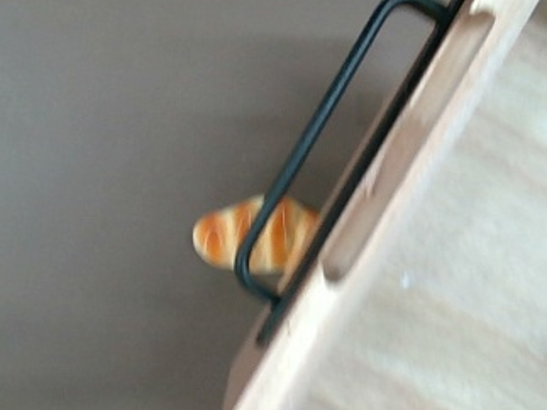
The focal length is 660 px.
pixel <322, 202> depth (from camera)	575 mm.
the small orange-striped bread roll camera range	543 mm.
